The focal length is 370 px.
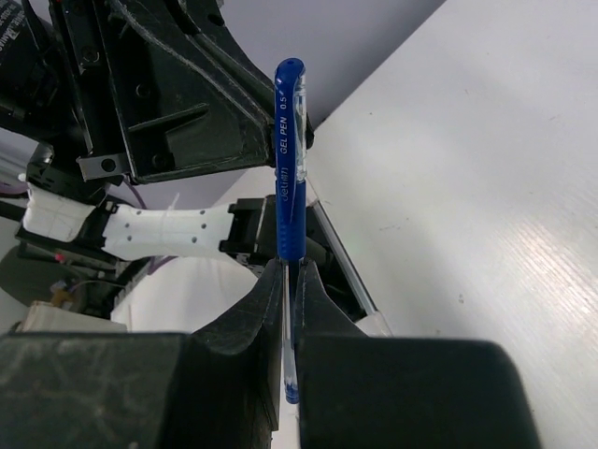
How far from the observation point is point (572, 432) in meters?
0.273

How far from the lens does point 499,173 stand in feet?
1.285

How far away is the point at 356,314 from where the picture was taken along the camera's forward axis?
1.423 ft

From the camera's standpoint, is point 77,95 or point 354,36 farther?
point 354,36

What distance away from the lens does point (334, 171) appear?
1.854 feet

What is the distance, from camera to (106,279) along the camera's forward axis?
2.329 meters

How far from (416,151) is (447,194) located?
83mm

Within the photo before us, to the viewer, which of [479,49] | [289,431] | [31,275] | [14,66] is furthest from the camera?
[31,275]

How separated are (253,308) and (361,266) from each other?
0.378 m

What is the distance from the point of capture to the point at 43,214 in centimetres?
37.8

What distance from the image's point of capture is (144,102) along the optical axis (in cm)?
15.6

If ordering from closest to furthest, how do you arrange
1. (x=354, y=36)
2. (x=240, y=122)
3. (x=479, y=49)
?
(x=240, y=122), (x=479, y=49), (x=354, y=36)

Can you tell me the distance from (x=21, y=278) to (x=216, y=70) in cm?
261.2

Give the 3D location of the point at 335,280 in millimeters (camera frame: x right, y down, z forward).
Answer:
(36, 74, 468)

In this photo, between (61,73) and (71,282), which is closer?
(61,73)

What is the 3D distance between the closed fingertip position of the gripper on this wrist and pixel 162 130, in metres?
0.081

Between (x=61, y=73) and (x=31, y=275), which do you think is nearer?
(x=61, y=73)

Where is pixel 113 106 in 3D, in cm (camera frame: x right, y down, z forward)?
(-8.9, -5.3, 16.7)

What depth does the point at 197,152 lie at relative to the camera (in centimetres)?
14.6

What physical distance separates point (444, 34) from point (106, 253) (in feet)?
1.847

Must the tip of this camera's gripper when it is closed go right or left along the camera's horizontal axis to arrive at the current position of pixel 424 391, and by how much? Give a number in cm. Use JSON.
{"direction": "right", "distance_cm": 1.6}

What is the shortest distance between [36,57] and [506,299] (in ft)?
1.295

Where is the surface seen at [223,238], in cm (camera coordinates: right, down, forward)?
(-9.2, 1.9, 40.6)

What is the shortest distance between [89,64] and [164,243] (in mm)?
311

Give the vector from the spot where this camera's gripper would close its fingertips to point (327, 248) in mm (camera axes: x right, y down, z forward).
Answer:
(33, 16, 343)

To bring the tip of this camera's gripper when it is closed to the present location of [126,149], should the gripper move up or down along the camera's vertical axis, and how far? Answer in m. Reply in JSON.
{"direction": "up", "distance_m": 0.050}

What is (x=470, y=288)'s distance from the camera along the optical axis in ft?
1.193
